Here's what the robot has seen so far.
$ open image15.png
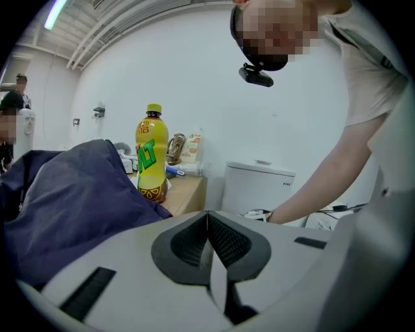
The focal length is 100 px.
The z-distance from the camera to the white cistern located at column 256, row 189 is 43 cm.
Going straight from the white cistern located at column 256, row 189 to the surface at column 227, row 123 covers 43 cm.
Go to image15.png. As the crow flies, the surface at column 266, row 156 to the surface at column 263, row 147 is 6 cm.
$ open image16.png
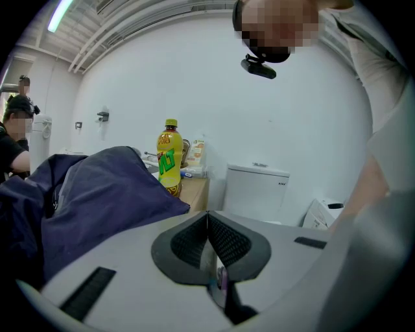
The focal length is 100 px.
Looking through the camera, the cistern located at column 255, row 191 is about 48 cm away.
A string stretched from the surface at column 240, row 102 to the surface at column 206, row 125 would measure 30 cm.
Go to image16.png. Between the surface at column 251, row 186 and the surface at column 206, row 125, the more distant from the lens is the surface at column 206, row 125.
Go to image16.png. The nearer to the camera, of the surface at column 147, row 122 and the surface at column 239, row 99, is the surface at column 239, row 99.
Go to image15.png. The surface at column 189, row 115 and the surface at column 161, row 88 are 37 cm apart.
